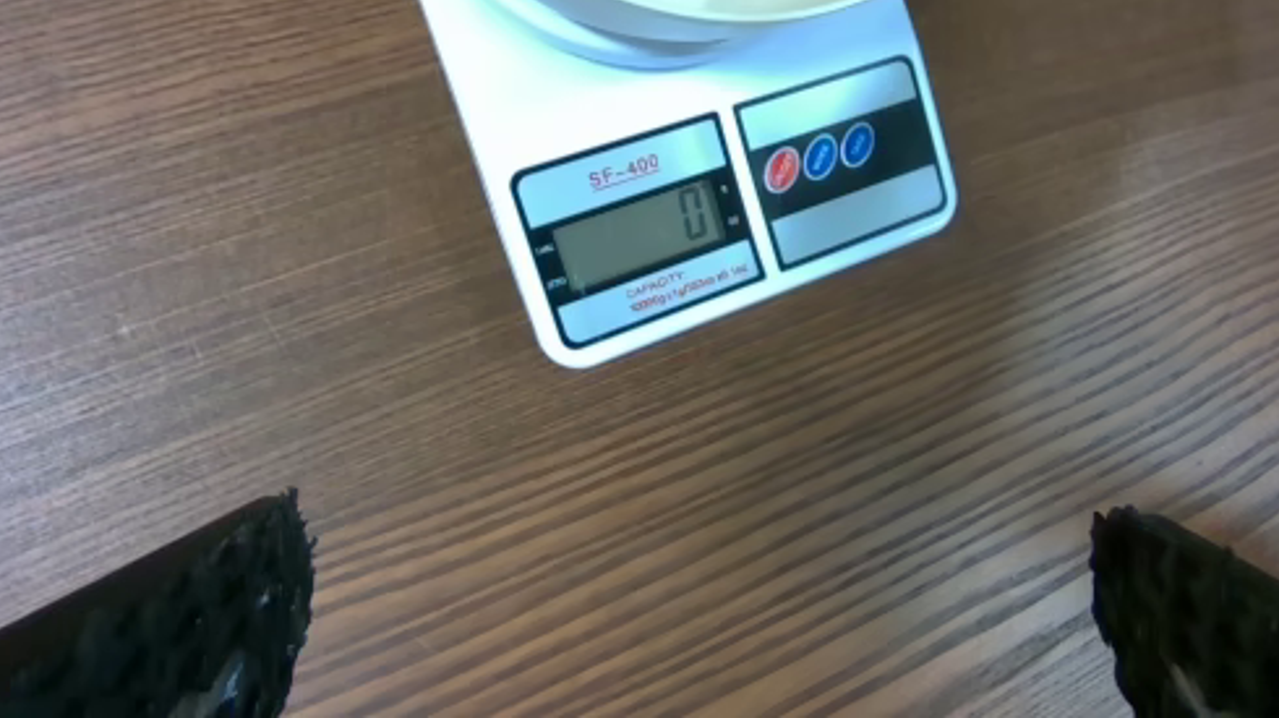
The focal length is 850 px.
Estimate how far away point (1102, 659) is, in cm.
31.8
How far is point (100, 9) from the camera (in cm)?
23.5
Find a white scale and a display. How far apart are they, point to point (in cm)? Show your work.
White scale: pixel (695, 184), depth ≈ 26.3 cm
Display: pixel (653, 231), depth ≈ 25.9 cm
Gap across the image ≈ 1.9 cm
Depth gap = 26.3 - 25.9 = 0.4 cm
Distance = √(gap across the image² + depth gap²) = √(1.9² + 0.4²) = 1.9 cm
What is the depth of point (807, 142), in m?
0.28
